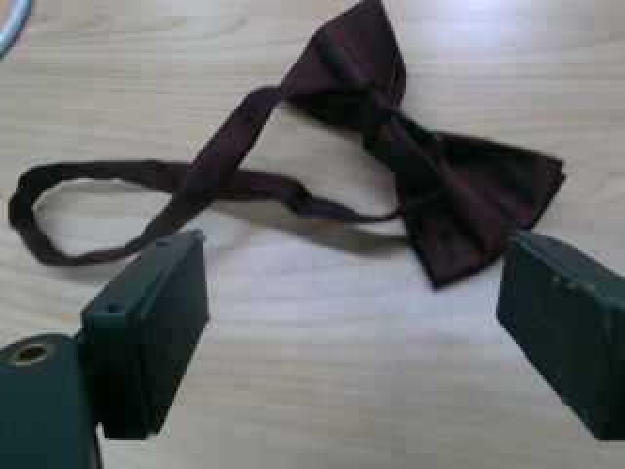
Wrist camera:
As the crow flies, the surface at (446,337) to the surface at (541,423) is 0.039 meters.
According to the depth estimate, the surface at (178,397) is 0.155 meters from the camera.
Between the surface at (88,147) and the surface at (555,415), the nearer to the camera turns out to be the surface at (555,415).
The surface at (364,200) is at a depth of 0.170 meters.
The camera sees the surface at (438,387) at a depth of 0.142 meters.
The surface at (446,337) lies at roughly 0.147 meters from the camera.
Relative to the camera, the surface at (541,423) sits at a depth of 0.134 meters.
